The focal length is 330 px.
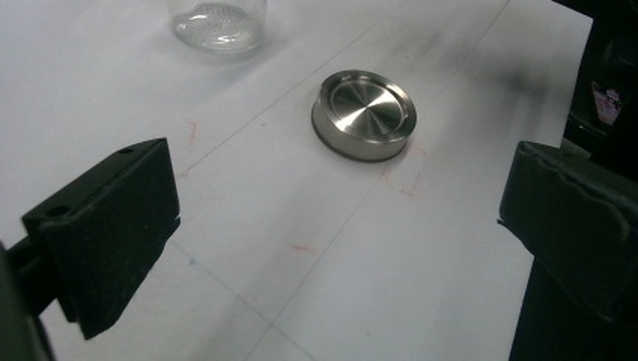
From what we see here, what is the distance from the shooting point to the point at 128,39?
24.5cm

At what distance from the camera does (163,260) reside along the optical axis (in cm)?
16.2

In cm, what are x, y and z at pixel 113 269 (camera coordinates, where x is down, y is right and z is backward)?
(1.7, -3.9, -6.1)

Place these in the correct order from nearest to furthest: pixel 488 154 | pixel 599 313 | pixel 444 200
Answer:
1. pixel 599 313
2. pixel 444 200
3. pixel 488 154

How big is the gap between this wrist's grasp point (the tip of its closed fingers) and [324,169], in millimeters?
106

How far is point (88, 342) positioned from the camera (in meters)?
0.137

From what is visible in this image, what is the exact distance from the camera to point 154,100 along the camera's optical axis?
0.216 metres

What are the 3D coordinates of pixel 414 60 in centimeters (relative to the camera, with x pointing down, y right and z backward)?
(-11.2, 8.9, -30.4)

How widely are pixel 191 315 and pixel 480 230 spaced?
17.8cm

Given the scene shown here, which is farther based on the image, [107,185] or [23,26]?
[23,26]

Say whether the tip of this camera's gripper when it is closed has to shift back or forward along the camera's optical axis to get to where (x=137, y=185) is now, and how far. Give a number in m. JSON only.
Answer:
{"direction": "back", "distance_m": 0.041}

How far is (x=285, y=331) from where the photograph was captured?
155 mm

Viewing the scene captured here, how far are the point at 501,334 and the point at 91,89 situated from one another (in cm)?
28.8

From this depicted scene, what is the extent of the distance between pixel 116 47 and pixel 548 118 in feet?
1.207

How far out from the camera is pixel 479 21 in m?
0.377

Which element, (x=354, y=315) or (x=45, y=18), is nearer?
(x=354, y=315)

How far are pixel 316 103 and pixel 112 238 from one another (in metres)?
0.183

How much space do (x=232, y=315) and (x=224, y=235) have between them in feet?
0.136

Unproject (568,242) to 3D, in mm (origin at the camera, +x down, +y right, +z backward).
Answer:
(13, 51, -67)

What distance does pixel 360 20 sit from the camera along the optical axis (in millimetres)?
324

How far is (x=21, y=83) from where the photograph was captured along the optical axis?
203 millimetres

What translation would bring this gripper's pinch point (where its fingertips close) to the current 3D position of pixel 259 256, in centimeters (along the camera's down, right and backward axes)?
(4.5, -3.6, -6.5)

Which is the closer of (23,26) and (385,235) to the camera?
(385,235)

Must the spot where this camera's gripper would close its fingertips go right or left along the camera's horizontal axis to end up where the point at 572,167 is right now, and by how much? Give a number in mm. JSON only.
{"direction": "right", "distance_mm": 49}

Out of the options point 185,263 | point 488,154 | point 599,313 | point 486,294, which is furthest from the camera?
point 488,154

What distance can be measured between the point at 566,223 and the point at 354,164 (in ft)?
0.515

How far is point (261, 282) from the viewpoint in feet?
0.544
